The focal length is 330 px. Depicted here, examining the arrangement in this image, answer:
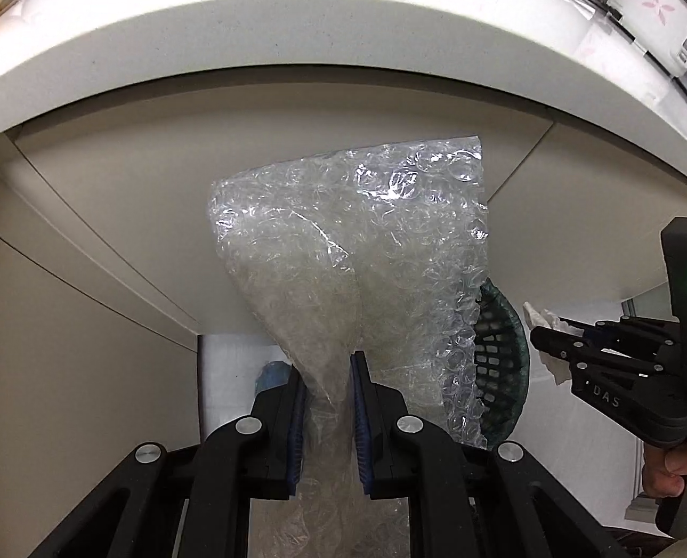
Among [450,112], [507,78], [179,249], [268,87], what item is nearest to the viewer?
[507,78]

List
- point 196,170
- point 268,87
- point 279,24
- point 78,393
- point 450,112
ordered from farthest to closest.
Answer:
point 78,393 → point 196,170 → point 450,112 → point 268,87 → point 279,24

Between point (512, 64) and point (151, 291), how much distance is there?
45.7 centimetres

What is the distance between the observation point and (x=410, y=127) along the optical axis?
0.568ft

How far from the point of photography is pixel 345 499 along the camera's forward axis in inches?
4.20

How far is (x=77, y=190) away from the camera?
0.18 m

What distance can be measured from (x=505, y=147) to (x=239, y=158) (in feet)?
0.56

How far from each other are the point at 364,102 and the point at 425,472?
164 mm

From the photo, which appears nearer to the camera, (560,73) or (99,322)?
(560,73)

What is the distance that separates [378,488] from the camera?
63 millimetres

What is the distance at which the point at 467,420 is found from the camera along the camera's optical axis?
12.6cm

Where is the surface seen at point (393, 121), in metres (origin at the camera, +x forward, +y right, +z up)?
(0.169, 0.029, 0.088)

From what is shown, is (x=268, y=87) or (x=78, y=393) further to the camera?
(x=78, y=393)

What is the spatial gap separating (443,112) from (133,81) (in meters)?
0.16

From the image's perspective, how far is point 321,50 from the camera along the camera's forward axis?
10.7cm

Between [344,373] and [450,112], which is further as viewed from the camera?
[450,112]

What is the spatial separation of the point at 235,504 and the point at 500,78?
17.7 centimetres

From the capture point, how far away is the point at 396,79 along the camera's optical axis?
140 mm

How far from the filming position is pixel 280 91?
0.14 metres

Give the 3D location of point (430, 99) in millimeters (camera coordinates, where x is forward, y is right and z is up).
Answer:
(153, 47, 96)

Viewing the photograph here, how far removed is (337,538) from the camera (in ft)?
0.33

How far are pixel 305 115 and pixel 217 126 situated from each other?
0.161 feet

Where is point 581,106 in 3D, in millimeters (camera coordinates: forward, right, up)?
(122, 127, 92)
